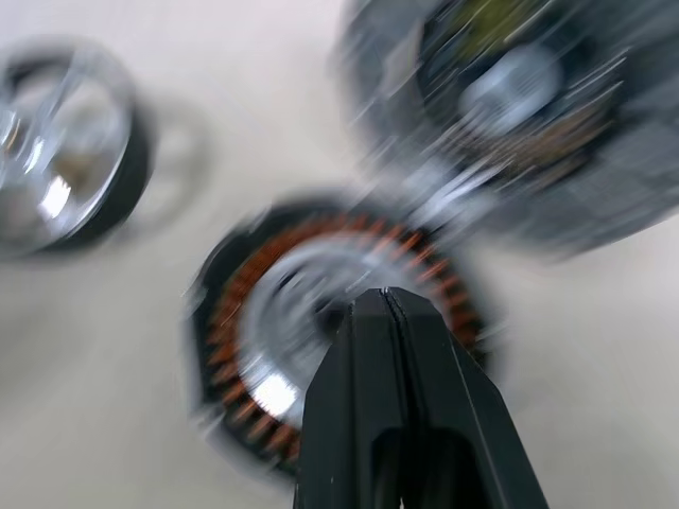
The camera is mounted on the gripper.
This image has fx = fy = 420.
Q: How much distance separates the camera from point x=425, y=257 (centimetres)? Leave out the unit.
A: 14
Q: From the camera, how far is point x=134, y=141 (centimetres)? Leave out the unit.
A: 15
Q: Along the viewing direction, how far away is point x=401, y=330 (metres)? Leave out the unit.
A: 0.07
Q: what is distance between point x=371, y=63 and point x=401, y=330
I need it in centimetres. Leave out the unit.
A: 8
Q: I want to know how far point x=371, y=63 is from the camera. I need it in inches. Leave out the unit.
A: 5
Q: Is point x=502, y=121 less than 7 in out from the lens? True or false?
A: true
